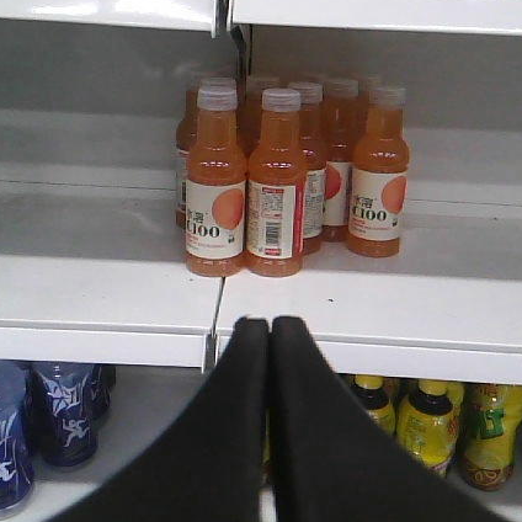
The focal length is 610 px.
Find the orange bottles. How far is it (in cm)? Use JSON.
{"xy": [282, 180], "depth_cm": 61.9}
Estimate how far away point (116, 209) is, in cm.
82.1
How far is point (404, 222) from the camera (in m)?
0.83
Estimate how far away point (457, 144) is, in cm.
83.3
